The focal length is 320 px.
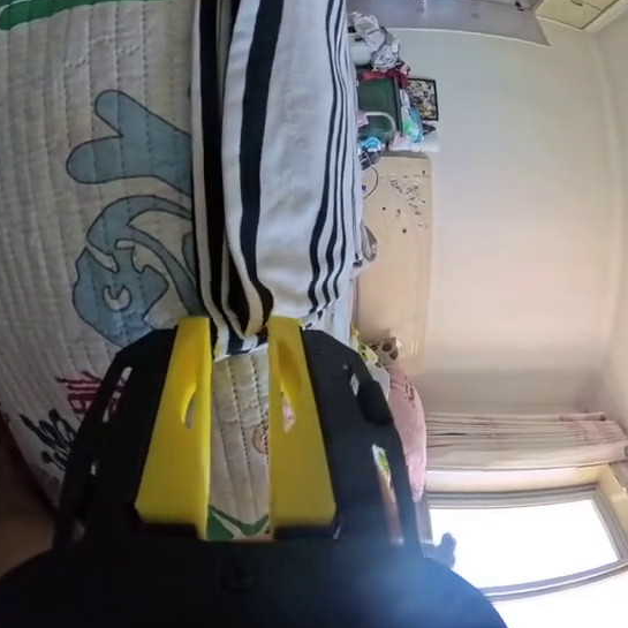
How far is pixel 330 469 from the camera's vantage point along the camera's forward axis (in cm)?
6.7

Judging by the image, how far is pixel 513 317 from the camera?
2.412m

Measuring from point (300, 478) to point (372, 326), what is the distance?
2.589m

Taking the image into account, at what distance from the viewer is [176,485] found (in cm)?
5.8

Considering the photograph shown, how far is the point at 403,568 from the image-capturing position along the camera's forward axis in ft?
0.156

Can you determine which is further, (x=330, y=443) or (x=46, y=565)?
(x=330, y=443)

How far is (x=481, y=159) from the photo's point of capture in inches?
83.35

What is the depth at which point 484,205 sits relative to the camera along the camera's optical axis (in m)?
2.217

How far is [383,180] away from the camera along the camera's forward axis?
221.4cm

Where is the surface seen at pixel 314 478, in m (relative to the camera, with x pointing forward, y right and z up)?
(0.065, 0.001, -0.035)

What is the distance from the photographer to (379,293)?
250.7 centimetres

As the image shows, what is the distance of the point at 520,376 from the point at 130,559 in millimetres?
3118

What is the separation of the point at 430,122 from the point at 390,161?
1.428ft

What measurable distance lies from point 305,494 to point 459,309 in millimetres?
2676

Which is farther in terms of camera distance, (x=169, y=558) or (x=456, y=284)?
(x=456, y=284)

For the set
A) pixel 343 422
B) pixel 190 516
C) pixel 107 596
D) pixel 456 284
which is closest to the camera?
pixel 107 596

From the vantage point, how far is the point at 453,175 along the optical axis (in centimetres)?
218.1

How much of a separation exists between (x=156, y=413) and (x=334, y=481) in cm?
4.6

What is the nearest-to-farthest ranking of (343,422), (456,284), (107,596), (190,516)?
(107,596) → (190,516) → (343,422) → (456,284)

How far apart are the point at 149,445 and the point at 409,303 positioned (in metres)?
2.585

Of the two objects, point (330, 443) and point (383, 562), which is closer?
point (383, 562)

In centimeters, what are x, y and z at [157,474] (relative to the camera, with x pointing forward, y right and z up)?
(5.8, -3.2, -3.5)

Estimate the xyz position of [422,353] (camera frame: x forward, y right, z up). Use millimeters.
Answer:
(2649, 907, -313)
